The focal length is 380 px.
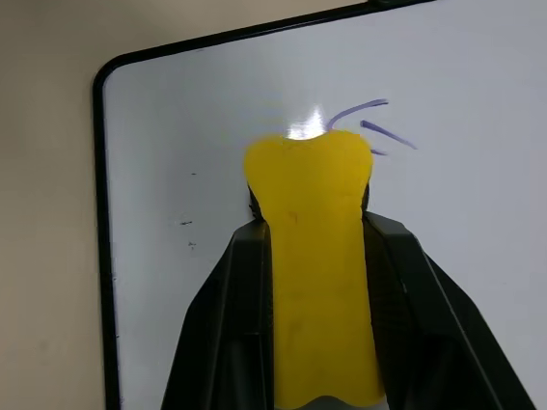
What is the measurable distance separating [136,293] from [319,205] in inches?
2.54

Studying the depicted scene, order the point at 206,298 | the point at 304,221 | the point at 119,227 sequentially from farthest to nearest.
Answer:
the point at 119,227 → the point at 304,221 → the point at 206,298

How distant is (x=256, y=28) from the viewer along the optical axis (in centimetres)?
14.0

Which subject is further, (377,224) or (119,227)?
(119,227)

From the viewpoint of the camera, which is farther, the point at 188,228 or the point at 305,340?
the point at 188,228

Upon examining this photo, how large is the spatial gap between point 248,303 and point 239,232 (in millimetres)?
29

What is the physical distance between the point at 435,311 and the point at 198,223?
0.076 meters

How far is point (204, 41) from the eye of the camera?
140 mm

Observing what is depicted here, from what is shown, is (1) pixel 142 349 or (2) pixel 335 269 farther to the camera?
(1) pixel 142 349

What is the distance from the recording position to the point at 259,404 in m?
0.066

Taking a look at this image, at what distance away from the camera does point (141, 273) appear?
0.118m

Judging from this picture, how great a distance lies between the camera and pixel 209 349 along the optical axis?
62mm

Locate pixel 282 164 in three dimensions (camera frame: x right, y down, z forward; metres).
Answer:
(0.002, -0.011, 0.101)

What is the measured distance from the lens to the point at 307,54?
13.4 centimetres

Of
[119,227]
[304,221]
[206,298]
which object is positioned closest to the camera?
[206,298]

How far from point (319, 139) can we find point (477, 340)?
6.3 cm

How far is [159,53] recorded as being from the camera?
0.462ft

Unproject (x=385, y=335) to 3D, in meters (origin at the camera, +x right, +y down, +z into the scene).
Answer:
(0.022, 0.026, 0.075)

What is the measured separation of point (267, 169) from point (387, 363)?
0.054 metres

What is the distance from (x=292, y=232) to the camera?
9.1cm

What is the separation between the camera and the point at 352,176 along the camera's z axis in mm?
98

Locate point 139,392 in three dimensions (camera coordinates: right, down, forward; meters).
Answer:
(-0.039, 0.054, 0.111)
